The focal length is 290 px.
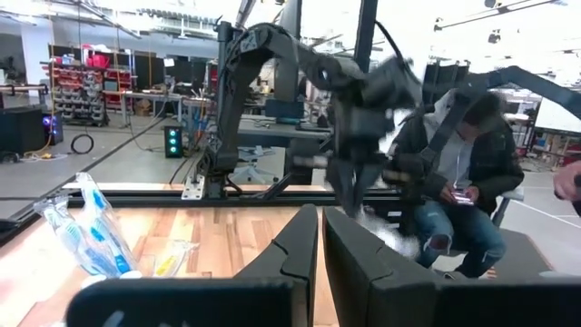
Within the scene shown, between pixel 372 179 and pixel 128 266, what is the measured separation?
0.315 metres

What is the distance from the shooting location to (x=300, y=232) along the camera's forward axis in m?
0.082

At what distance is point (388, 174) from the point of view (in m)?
0.419

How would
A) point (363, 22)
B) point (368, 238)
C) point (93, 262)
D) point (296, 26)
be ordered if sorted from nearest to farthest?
point (368, 238)
point (93, 262)
point (363, 22)
point (296, 26)

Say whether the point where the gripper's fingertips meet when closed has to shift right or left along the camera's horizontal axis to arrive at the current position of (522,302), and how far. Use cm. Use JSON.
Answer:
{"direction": "right", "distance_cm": 1.8}

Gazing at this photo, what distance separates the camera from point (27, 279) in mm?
438

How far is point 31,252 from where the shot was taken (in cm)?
49.7

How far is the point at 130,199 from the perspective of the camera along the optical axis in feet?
2.315

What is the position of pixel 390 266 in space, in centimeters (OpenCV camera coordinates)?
(2.1, 2.1, 6.3)

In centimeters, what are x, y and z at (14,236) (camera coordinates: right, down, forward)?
(-51.2, 12.9, 53.5)

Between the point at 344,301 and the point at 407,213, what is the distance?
2.856ft

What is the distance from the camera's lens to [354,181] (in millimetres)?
391

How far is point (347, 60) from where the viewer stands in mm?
439

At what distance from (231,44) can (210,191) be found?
1.170 ft

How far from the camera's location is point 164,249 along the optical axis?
545 millimetres

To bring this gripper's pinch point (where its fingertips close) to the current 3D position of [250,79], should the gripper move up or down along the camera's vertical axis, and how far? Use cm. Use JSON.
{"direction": "up", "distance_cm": 20.9}

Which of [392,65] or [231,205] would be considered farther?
[231,205]

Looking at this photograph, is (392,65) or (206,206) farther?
(206,206)

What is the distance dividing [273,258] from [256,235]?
575 mm

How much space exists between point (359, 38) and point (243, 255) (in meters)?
0.521

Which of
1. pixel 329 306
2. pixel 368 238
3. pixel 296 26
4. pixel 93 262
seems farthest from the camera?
pixel 296 26

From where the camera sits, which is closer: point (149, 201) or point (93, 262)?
point (93, 262)

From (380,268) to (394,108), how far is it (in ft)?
1.179

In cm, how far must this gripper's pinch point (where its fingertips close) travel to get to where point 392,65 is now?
34.6

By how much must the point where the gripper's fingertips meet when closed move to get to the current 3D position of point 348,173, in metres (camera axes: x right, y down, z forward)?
(0.063, -0.010, 0.280)

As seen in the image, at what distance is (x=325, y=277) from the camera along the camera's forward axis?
1.661ft

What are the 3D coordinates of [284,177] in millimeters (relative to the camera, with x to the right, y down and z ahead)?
(-23, 31, 820)
